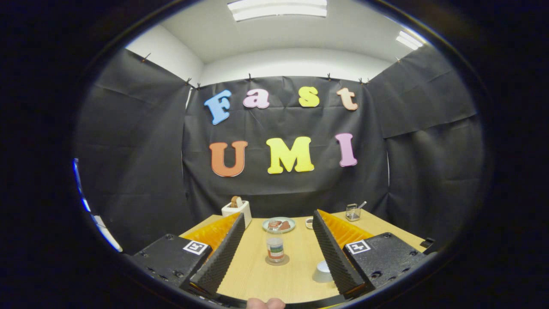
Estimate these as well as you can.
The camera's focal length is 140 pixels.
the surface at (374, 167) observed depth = 1.06 m.
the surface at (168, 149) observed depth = 0.87 m.
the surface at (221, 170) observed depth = 1.03 m.
